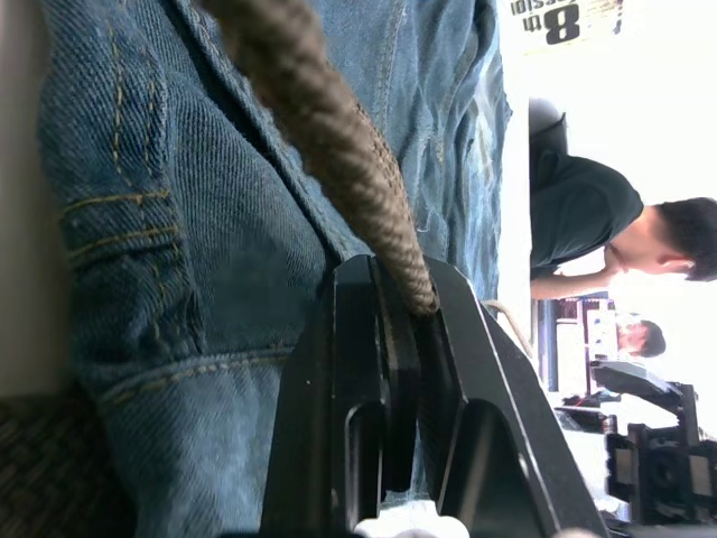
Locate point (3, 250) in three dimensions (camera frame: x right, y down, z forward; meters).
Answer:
(-0.057, -0.003, 0.069)

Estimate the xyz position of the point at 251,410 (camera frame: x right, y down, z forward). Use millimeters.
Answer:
(-23, 31, 95)

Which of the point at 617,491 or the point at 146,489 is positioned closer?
the point at 146,489

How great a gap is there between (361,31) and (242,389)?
0.526 feet

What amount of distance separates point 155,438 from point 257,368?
30mm

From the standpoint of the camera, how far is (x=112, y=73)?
7.5 cm

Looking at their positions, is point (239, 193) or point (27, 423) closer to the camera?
point (27, 423)

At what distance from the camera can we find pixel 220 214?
9.8 centimetres

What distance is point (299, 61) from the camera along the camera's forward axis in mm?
47

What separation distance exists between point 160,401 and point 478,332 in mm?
53

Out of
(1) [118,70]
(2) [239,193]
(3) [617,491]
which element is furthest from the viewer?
(3) [617,491]

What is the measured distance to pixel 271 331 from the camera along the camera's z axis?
11.0 centimetres

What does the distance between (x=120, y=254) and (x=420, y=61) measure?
22.1cm

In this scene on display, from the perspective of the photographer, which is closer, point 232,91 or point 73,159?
point 73,159

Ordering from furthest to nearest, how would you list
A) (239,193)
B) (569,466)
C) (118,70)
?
(239,193) → (118,70) → (569,466)

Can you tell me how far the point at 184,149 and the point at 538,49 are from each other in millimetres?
835

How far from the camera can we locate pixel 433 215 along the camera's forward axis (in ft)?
0.826

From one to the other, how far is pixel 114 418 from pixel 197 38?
83 millimetres

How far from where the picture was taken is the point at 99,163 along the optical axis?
0.073 metres

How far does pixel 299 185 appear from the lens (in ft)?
0.409

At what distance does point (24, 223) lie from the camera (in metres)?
0.071

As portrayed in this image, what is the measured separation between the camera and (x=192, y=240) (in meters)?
0.092

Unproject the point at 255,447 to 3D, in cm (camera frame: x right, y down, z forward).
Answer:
(-2.2, 3.9, 9.5)
